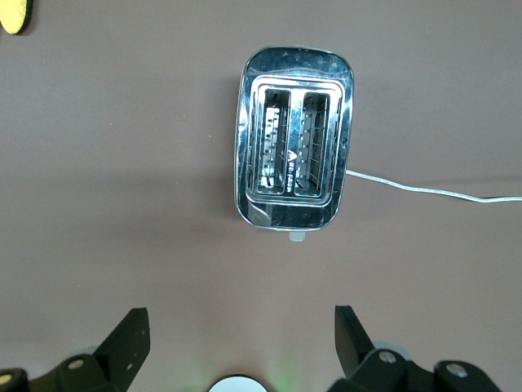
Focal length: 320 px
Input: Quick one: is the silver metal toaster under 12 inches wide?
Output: Yes
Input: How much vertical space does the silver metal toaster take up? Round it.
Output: 7 inches
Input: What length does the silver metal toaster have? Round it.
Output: 10 inches
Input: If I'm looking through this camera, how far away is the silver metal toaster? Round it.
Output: 17 inches
